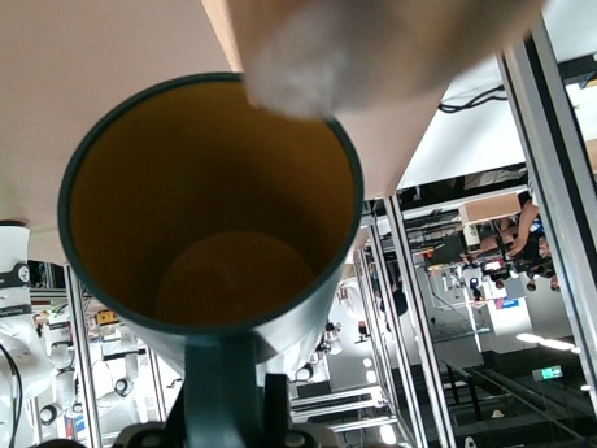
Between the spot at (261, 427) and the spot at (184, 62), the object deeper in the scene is the spot at (184, 62).
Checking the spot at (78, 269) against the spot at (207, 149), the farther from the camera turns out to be the spot at (207, 149).
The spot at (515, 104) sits 52.9 cm from the camera.
